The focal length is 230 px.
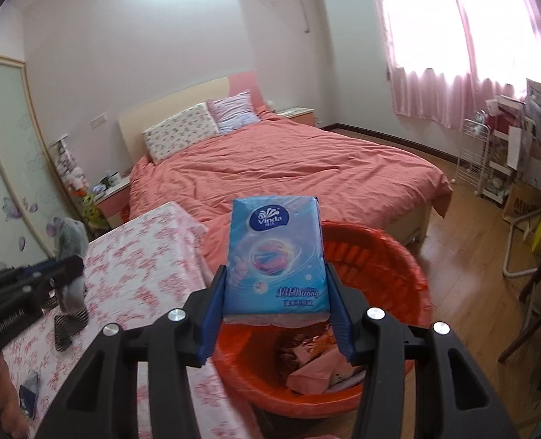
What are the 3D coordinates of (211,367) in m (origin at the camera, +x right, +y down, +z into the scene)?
(-0.063, 0.156, 0.201)

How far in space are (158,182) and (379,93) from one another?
241.3 cm

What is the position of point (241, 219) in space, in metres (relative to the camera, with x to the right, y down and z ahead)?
(-0.016, 0.000, 0.125)

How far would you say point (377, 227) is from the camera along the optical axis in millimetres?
735

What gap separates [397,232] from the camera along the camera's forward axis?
92.9 cm

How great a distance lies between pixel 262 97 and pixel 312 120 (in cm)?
60.4

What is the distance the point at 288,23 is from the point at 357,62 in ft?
3.144

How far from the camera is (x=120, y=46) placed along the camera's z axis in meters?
1.396

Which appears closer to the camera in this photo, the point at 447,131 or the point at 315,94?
the point at 447,131

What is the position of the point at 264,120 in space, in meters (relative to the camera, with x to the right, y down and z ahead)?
(-0.063, -0.939, 2.065)

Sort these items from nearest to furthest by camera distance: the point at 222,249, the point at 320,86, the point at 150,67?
the point at 222,249 → the point at 150,67 → the point at 320,86

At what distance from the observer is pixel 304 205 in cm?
12.7

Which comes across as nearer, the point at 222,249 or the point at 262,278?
the point at 262,278

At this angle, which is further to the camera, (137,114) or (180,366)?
(137,114)

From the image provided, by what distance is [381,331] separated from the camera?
63 millimetres

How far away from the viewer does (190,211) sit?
38.08 inches

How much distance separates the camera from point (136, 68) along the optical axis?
1603mm

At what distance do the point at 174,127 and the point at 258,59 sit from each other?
1223mm

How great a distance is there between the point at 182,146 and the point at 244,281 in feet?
6.728

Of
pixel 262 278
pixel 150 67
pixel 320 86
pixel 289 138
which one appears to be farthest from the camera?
pixel 320 86

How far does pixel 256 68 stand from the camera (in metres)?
2.170

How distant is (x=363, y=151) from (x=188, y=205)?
2.969 feet

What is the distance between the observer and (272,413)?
0.541 ft
